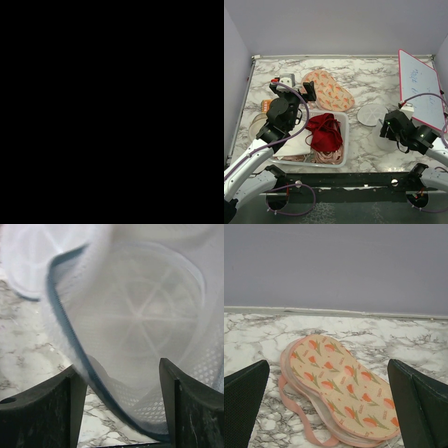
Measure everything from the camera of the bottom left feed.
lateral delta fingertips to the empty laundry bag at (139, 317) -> Approximately 0.6 in right.
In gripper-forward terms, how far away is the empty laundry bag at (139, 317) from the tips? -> The empty laundry bag at (139, 317) is 3.6 in ahead.
